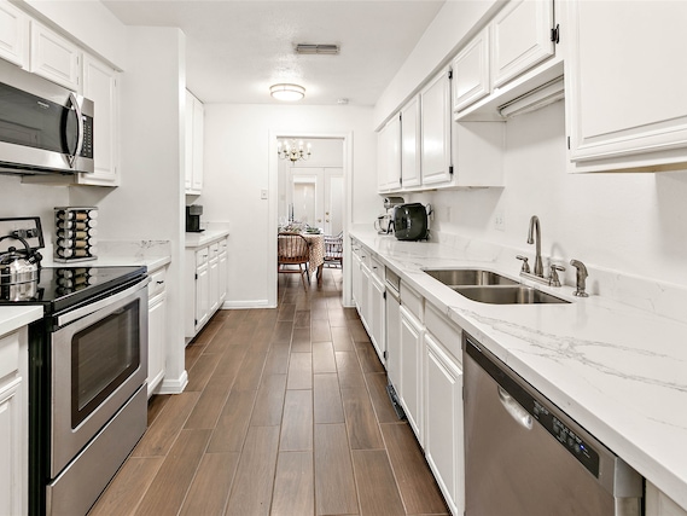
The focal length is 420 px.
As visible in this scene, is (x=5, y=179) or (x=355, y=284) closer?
(x=5, y=179)

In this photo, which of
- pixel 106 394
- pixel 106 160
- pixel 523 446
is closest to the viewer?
pixel 523 446

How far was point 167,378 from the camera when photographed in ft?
9.09

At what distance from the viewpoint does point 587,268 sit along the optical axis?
5.64 ft

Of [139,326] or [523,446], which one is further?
[139,326]

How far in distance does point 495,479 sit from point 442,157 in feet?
6.63

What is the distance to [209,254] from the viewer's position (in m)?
4.13

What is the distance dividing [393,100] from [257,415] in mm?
2976

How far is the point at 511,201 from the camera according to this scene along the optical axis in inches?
96.1

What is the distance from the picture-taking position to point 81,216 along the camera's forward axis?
2.45 m

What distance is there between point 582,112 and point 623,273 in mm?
629

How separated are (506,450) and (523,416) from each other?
14cm

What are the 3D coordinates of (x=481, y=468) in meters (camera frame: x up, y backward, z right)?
(-0.61, -1.25, 0.40)

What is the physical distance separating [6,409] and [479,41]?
7.97ft

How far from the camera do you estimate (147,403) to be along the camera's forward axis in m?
2.51

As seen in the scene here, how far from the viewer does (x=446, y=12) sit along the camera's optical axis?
2539 mm

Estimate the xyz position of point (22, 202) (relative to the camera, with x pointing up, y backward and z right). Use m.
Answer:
(0.30, -2.22, -1.73)

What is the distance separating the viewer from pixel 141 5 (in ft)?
8.09

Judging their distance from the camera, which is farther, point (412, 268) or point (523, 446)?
point (412, 268)

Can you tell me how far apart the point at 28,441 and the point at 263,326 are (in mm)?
2960

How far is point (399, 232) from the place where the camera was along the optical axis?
3961 mm

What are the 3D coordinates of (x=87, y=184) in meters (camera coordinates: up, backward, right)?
(0.41, -2.33, -1.44)

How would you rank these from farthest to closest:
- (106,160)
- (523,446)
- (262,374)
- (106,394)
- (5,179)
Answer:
(262,374)
(106,160)
(5,179)
(106,394)
(523,446)
